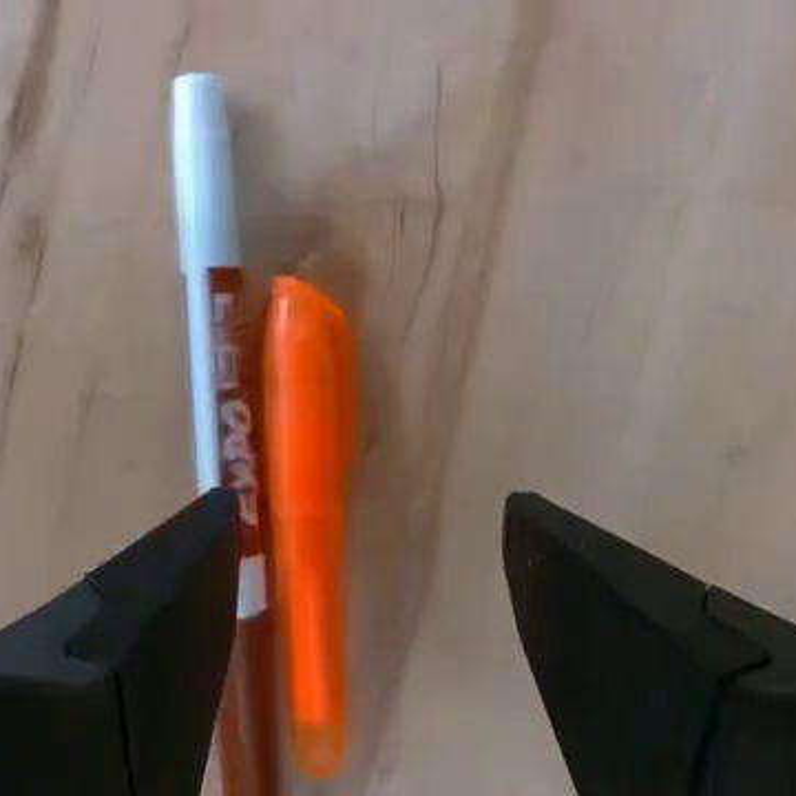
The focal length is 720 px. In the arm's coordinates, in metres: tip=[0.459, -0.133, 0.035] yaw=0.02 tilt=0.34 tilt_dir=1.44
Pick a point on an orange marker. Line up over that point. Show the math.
Orange marker: at (312, 531)
Where the gripper would land: (372, 507)
Offset right in the picture: about -0.011 m
Offset up in the picture: about -0.003 m
Picture right, in the arm's axes = (cos(yaw), sin(yaw)) = (cos(0.02), sin(0.02)) = (1.000, 0.020)
Picture up, in the arm's axes = (-sin(yaw), cos(yaw)) = (-0.020, 1.000)
Move = offset right * picture right + offset up * picture up = -0.011 * (1.000, 0.020) + (-0.003) * (-0.020, 1.000) = (-0.011, -0.003) m
Target = tip + move = (0.459, -0.133) + (-0.011, -0.003) = (0.448, -0.136) m
Length of the move = sqrt((-0.011)^2 + (-0.003)^2) = 0.011 m
Lined up to begin with (within 0.02 m)? 0.011 < 0.02, so yes
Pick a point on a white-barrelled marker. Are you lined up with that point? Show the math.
White-barrelled marker: at (211, 288)
Where the gripper would land: (372, 507)
Offset right in the picture: about -0.028 m
Offset up in the picture: about 0.038 m
Picture right, in the arm's axes = (cos(yaw), sin(yaw)) = (cos(0.02), sin(0.02)) = (1.000, 0.020)
Picture up, in the arm's axes = (-sin(yaw), cos(yaw)) = (-0.020, 1.000)
Move = offset right * picture right + offset up * picture up = -0.028 * (1.000, 0.020) + 0.038 * (-0.020, 1.000) = (-0.029, 0.037) m
Target = tip + move = (0.459, -0.133) + (-0.029, 0.037) = (0.430, -0.096) m
Length of the move = sqrt((-0.029)^2 + 0.037^2) = 0.047 m
Lined up (within 0.02 m)? 0.047 >= 0.02, so no
